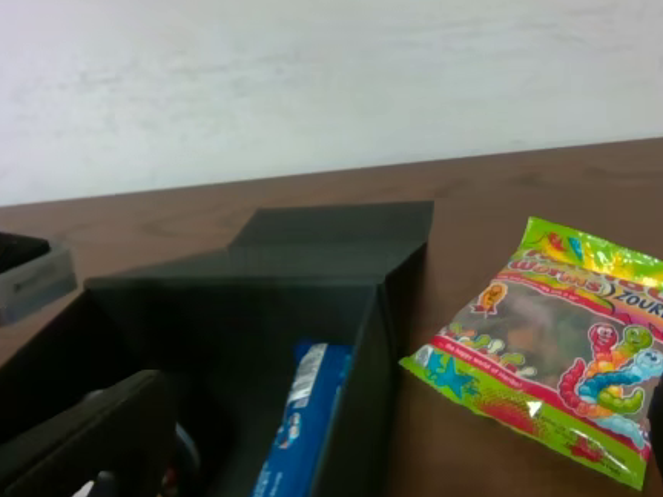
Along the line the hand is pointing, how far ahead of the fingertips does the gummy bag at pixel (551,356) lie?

15.8 cm.

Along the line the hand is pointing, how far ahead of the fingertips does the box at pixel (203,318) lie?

19.1 cm.

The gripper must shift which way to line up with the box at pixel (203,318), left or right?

Left.

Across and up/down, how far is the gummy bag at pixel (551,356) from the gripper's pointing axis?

Right: 8.3 cm, then down: 11.6 cm.

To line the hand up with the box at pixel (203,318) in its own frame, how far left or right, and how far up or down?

Left: 13.0 cm, then down: 11.4 cm.

